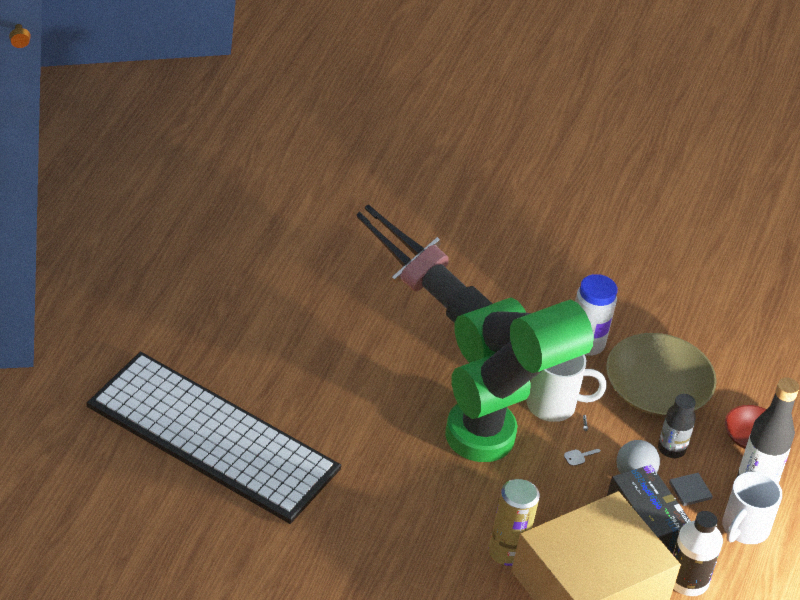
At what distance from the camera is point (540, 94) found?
4341mm

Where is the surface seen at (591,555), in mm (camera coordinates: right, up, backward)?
(263, -351, -3535)

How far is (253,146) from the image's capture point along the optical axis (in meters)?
4.17

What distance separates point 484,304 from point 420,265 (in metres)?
0.12

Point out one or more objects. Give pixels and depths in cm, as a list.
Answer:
- bowl (659, 372): 390.9 cm
- ball (637, 456): 370.9 cm

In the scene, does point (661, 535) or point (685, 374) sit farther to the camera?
point (685, 374)

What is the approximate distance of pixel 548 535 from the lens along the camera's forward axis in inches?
139.82

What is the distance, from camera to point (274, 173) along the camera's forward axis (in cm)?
412.6

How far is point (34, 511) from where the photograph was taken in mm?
3584

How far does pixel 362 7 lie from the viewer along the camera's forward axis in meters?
4.45

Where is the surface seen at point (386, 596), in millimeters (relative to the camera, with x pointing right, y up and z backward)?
(-19, -409, -3551)

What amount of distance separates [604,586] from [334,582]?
373mm

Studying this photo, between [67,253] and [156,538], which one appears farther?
[67,253]

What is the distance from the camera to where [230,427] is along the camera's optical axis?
3713 millimetres

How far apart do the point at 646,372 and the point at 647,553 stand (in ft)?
1.41

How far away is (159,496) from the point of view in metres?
3.63

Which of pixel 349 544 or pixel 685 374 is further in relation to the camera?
pixel 685 374

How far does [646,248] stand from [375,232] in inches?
19.55
